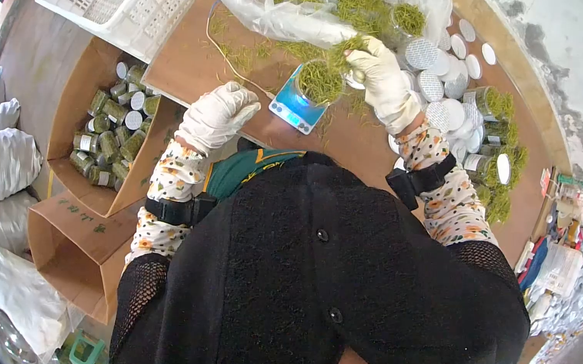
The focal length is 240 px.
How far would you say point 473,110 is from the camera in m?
0.48

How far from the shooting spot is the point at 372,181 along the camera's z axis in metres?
0.56

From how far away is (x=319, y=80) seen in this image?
14.34 inches

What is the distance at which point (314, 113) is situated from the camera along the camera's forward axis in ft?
1.62

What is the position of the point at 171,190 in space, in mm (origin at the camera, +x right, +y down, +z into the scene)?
(-164, 14, 296)

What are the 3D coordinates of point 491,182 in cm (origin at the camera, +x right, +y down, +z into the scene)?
(54.4, 1.4, 47.6)

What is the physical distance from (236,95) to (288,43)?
0.799 ft

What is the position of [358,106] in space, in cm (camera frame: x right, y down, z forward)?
(15.6, -17.6, 51.9)

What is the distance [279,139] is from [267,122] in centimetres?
4.6

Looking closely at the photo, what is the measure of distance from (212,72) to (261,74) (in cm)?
11.1

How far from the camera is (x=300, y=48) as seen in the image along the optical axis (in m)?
0.47

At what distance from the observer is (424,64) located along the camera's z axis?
47.3 centimetres

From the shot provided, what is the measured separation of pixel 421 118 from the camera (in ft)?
0.96

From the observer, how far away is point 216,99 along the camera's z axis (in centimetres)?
30.9

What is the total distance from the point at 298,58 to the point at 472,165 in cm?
54.9

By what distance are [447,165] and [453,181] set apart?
3.0 cm

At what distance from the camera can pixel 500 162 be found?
456 mm

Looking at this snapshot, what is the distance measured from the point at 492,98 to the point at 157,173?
77.1 cm
